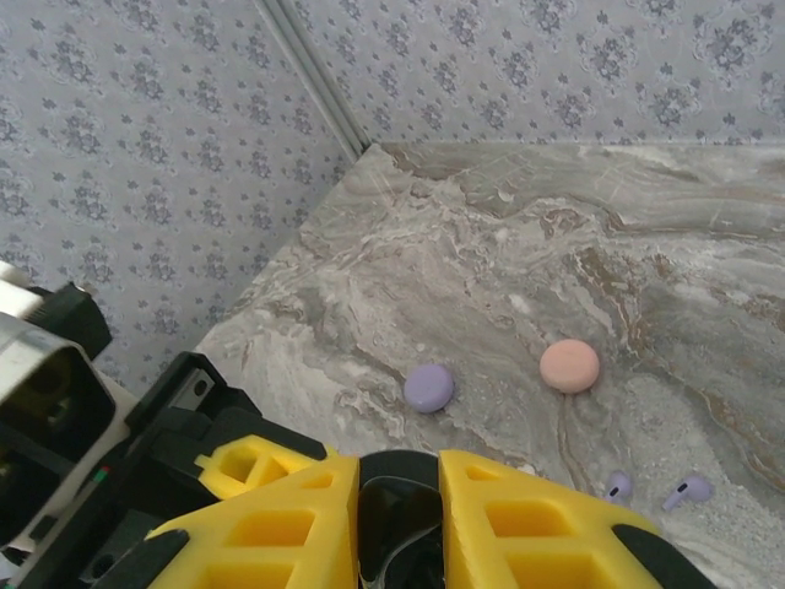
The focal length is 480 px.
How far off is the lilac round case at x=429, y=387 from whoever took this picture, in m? 0.461 m
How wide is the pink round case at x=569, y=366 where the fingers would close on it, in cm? 4.8 cm
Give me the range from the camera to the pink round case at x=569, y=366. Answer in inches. 16.1 in
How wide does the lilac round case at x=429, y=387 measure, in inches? 1.9 in
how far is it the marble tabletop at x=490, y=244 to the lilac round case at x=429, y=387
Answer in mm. 202 mm
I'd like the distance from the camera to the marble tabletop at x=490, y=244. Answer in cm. 57.2 cm
